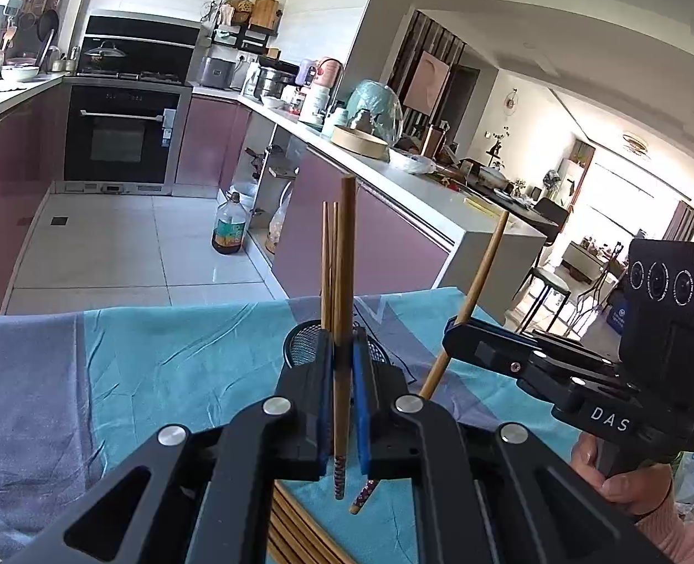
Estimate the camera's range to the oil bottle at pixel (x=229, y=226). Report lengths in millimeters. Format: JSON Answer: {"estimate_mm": 1622}
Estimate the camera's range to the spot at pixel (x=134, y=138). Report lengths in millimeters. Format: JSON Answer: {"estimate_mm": 1611}
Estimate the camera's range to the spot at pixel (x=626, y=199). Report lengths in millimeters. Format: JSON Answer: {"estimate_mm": 4125}
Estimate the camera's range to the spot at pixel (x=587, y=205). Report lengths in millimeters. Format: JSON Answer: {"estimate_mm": 4711}
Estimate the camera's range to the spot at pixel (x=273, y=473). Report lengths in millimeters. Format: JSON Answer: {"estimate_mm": 65}
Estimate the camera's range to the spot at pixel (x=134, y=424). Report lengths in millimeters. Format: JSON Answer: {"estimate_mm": 213}
